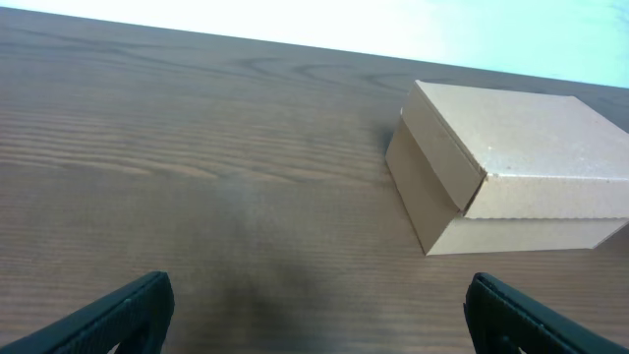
how far between the spot at column 452, row 298 and the spot at column 230, row 165
Give it in inches. Roughly is fine. Use a full sentence. -> The Euclidean distance from the spot at column 452, row 298 to the spot at column 230, row 165 measures 9 inches.
how far between the spot at column 250, row 72 and the spot at column 10, row 95
Give it in inches. Roughly is fine. Use a full sentence. -> The Euclidean distance from the spot at column 250, row 72 to the spot at column 10, row 95 measures 11 inches.
how far between the spot at column 237, row 129 and the spot at column 136, row 77
Give it in inches. Roughly is fine. Use a full sentence. -> The Euclidean distance from the spot at column 237, row 129 to the spot at column 136, row 77 measures 7 inches.
nearer the camera? the spot at column 452, row 298 or the spot at column 237, row 129
Use a full sentence. -> Depth-wise, of the spot at column 452, row 298 and the spot at column 237, row 129, the nearer is the spot at column 452, row 298.
Could you estimate how far the spot at column 10, row 95 is from the camera (inches)? Roughly is fine. Use a full sentence. -> From the lens, the spot at column 10, row 95 is about 14 inches away.
Between the spot at column 230, row 165 and the spot at column 250, row 72, what's closest to the camera? Use a full sentence. -> Comparing how far the spot at column 230, row 165 and the spot at column 250, row 72 are from the camera, the nearer is the spot at column 230, row 165.
